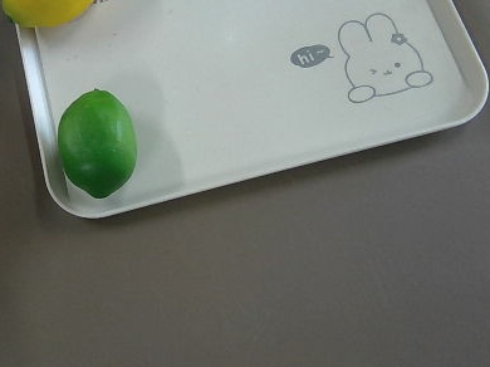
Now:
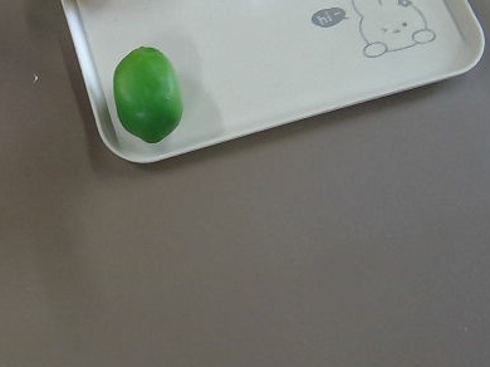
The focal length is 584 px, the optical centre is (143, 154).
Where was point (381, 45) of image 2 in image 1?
[368, 89]
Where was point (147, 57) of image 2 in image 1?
[95, 103]
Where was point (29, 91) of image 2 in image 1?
out of view
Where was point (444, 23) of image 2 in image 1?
[444, 64]
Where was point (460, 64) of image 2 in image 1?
[460, 113]
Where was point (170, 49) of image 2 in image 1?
[128, 92]
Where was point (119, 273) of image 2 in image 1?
[60, 340]
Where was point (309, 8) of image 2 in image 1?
[289, 45]
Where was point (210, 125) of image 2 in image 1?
[169, 176]
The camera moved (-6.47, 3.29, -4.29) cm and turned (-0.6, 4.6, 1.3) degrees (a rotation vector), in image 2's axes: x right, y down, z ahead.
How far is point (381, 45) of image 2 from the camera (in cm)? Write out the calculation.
In image 1: (368, 89)
Lens distortion: small
Without the rotation = (368, 89) rotated by (0.6, -4.6, -1.3) degrees = (314, 80)
Disparity in x = 314 − 381 = -67 px
Pixels from centre = 314 − 143 = 171 px
Depth = (focal length × move right − pixels from centre × move ahead) ÷ disparity = (584 × (-6.47) − 171 × (-4.29)) ÷ (-67) = (-3778.48 − (-733.59)) ÷ (-67) = -3044.89 ÷ (-67) = 45.4 cm
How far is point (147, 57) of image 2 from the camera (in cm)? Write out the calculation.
In image 1: (95, 103)
Lens distortion: small
Without the rotation = (95, 103) rotated by (0.6, -4.6, -1.3) degrees = (46, 98)
Disparity in x = 46 − 147 = -101 px
Pixels from centre = 46 − 143 = -97 px
Depth = (focal length × move right − pixels from centre × move ahead) ÷ disparity = (584 × (-6.47) − (-97) × (-4.29)) ÷ (-101) = (-3778.48 − 416.13) ÷ (-101) = -4194.61 ÷ (-101) = 41.5 cm
